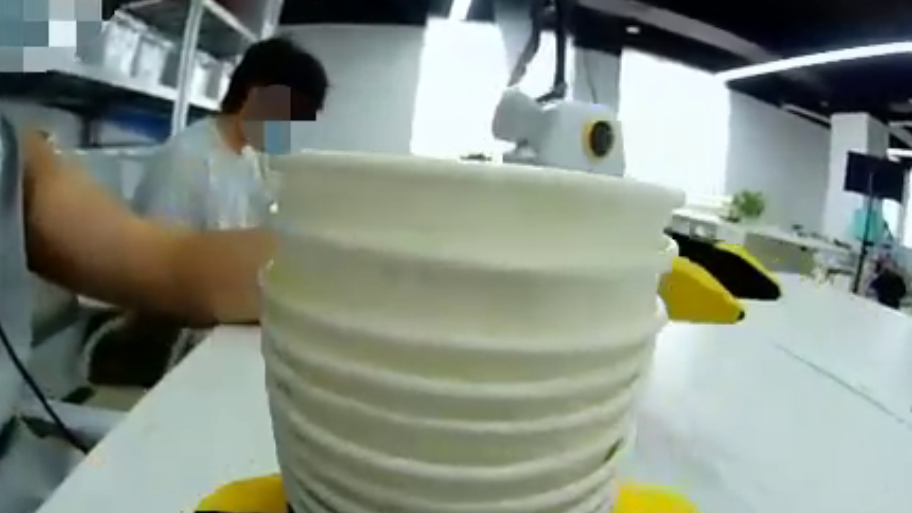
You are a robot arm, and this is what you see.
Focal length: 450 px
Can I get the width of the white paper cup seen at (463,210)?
0.011 metres

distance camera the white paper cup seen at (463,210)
0.050 metres

